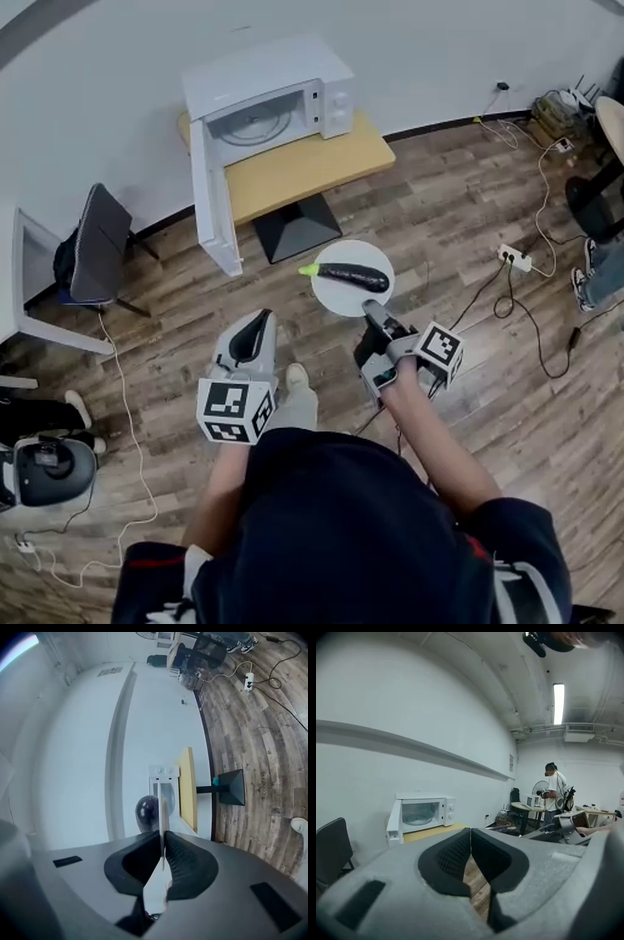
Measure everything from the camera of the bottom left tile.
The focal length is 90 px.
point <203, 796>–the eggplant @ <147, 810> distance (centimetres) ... 125
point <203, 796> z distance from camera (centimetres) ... 115
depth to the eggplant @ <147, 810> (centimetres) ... 12
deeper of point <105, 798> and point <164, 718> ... point <164, 718>
